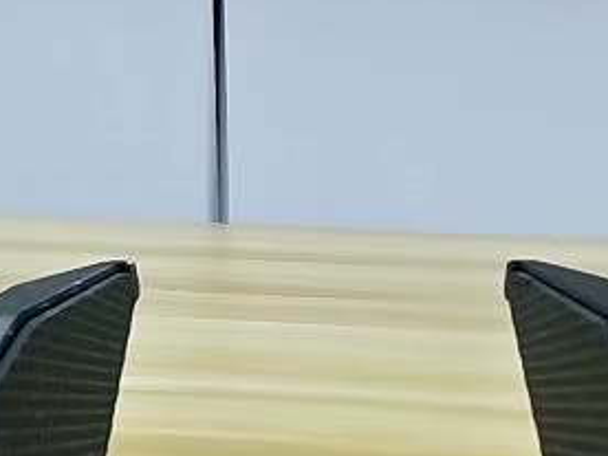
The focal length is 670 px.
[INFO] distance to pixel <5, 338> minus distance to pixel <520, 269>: -3 cm
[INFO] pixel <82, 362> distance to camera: 8 cm
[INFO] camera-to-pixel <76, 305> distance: 8 cm
